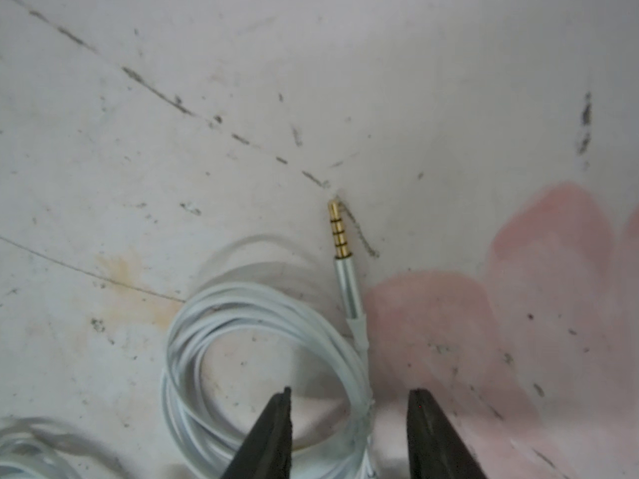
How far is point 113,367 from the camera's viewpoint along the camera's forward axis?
0.119m

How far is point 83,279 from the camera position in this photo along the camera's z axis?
11.1 centimetres

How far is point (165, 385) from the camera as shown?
0.381 feet

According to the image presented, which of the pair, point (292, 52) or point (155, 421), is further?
point (155, 421)

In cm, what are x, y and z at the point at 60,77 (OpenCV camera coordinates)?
(-6.9, -4.1, 9.4)

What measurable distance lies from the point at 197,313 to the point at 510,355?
92 millimetres

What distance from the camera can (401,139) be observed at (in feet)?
0.266

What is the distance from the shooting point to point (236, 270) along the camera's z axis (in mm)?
100

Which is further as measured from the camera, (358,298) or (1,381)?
(1,381)

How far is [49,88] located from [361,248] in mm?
94

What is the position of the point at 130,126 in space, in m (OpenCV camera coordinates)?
(-0.051, -0.029, 0.094)

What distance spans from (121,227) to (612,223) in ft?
0.437

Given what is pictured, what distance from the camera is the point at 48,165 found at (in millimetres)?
102

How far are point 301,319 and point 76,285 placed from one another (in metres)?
0.072

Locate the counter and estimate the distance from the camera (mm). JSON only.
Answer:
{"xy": [81, 82], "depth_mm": 93}

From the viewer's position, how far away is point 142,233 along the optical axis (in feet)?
0.336

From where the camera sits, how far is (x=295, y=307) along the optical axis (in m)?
0.099

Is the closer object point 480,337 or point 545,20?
point 545,20
